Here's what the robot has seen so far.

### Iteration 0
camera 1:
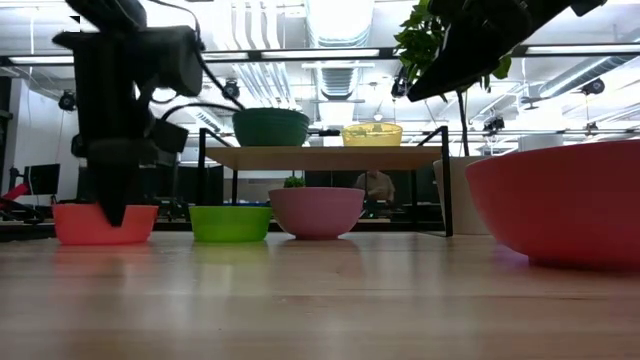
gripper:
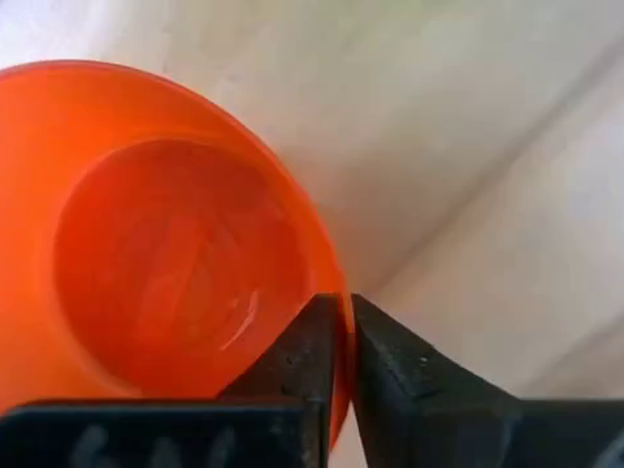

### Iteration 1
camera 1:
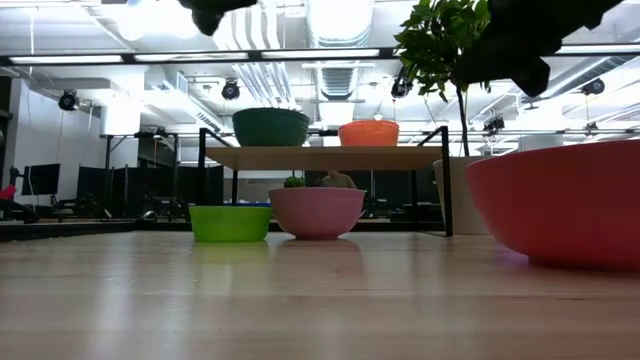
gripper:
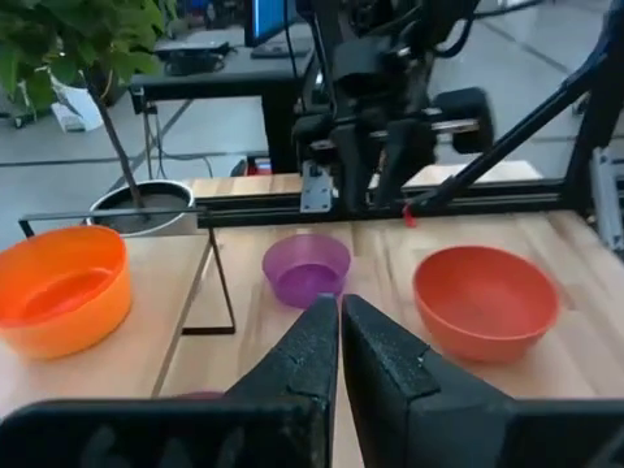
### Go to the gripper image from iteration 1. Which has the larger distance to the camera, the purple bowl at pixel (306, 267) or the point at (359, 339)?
purple bowl at pixel (306, 267)

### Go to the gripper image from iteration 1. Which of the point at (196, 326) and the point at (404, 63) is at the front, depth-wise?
point at (404, 63)

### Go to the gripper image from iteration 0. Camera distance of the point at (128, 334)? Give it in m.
0.139

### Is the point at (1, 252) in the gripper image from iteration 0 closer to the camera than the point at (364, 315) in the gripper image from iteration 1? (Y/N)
N

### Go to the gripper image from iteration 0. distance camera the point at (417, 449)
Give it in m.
0.056

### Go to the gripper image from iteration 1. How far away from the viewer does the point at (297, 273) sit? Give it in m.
0.603

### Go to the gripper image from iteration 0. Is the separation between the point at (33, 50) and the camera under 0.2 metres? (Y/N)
Y

